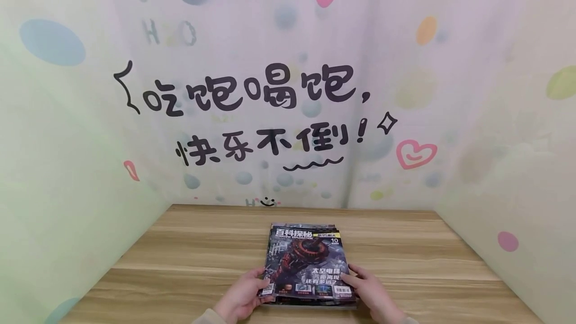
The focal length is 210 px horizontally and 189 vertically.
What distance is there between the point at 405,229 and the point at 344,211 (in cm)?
20.8

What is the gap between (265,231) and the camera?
694 mm

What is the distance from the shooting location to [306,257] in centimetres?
57.3

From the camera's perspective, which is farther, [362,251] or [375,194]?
[375,194]

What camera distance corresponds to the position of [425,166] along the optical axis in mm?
728

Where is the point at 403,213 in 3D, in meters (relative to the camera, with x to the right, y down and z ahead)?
(0.430, 0.213, 0.803)

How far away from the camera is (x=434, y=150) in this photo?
0.70 m

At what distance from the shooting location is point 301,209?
2.690 feet

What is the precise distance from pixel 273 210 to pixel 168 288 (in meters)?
0.41

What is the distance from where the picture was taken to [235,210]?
821 millimetres

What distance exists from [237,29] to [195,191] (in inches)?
23.09

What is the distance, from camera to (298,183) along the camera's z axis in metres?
0.77

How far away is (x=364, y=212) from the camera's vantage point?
807 mm

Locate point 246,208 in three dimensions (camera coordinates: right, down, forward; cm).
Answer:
(-16.5, 19.9, 83.1)

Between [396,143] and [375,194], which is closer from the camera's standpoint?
[396,143]

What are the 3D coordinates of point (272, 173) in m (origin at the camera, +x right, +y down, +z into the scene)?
(-0.056, 0.044, 0.755)

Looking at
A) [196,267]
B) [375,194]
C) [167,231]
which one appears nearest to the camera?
[196,267]

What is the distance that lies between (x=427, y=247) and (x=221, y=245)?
23.99 inches

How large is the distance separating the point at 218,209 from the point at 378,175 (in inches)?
23.83

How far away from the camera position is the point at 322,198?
2.619 ft

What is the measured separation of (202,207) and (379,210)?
680 mm

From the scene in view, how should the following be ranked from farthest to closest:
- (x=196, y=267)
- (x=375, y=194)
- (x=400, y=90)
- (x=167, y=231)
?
(x=375, y=194), (x=167, y=231), (x=400, y=90), (x=196, y=267)

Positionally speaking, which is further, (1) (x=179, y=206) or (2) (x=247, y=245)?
(1) (x=179, y=206)
